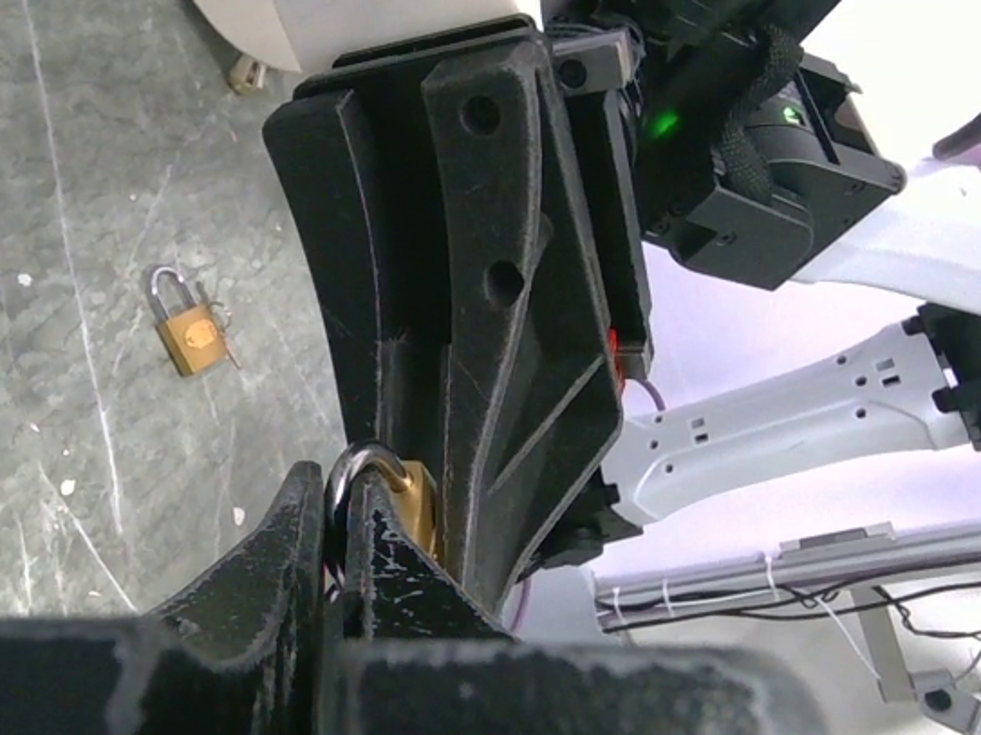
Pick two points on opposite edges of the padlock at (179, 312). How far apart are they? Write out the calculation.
Actual span ≈ 6.3 cm
Opposite edges: (157, 267), (207, 367)
Span in the image = √((207 − 157)² + (367 − 267)²) = 112 px
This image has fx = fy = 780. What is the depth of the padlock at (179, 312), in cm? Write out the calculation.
Depth = focal length × actual span / span in the image = 780 × 6.3 / 112 = 43.9 cm
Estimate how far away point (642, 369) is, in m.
0.202
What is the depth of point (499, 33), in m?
0.152
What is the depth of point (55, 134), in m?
0.389
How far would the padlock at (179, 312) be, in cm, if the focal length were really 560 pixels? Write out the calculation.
Depth = focal length × actual span / span in the image = 560 × 6.3 / 112 = 31.5 cm
